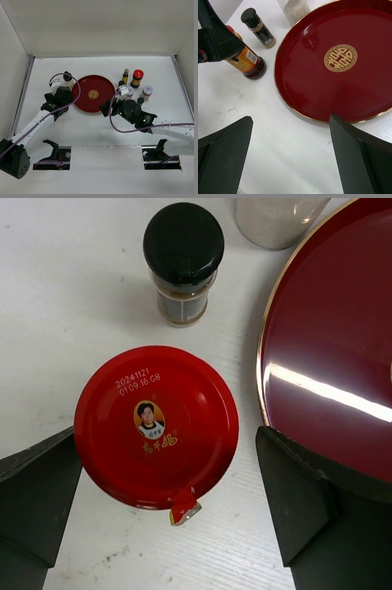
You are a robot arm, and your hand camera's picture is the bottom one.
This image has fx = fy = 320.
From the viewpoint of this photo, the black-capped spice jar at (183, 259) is 0.158 m away.
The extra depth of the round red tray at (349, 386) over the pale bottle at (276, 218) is 0.038 m.
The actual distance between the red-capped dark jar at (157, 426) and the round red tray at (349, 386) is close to 0.199 m.
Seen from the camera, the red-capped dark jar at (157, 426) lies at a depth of 0.124 m.
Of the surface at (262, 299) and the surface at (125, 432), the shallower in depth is the surface at (125, 432).
